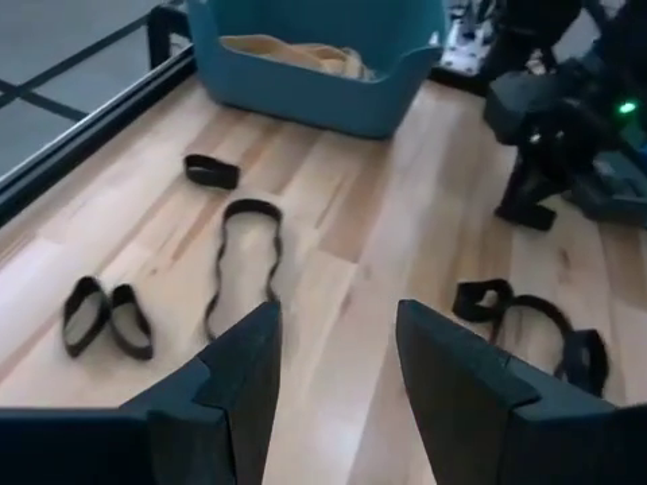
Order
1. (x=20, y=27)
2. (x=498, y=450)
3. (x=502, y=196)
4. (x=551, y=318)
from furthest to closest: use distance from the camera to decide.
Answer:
(x=20, y=27), (x=502, y=196), (x=551, y=318), (x=498, y=450)

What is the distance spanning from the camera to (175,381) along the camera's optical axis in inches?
2.51

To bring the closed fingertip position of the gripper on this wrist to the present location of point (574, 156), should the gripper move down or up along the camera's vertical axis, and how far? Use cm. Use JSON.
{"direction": "up", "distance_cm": 8.8}

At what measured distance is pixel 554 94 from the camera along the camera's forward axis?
340 mm

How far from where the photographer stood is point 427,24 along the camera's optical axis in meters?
0.512

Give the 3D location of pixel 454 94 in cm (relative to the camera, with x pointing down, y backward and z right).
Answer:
(-20.4, -61.3, 18.1)

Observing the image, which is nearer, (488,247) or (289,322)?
(289,322)

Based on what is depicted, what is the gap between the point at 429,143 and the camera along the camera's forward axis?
0.521 m

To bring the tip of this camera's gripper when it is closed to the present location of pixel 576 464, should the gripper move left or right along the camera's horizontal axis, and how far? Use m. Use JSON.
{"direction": "right", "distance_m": 0.022}

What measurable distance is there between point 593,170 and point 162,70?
446 mm

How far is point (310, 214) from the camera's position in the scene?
0.409m

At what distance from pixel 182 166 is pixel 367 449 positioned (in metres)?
0.301

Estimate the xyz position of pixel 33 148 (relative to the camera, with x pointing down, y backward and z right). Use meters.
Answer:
(-0.362, -1.629, -1.123)

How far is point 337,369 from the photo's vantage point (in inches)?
12.22

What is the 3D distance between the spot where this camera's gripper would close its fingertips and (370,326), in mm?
235

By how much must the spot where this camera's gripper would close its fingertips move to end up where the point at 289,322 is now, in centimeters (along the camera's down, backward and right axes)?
(4.0, -21.9, -3.2)

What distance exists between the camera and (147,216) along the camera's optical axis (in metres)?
0.372

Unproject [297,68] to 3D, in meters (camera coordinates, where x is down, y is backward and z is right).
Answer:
(-0.176, -0.440, -0.027)

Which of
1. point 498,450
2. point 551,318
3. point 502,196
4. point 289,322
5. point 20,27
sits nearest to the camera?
point 498,450

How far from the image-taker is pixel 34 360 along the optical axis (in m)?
0.274

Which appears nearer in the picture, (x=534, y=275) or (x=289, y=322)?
(x=289, y=322)

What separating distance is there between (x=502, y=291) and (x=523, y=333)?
1.46 inches

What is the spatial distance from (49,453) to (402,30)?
1.993 feet

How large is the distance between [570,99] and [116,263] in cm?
37.0

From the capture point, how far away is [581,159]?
0.355m

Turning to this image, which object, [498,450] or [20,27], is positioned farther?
[20,27]

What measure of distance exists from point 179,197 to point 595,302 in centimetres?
38.6
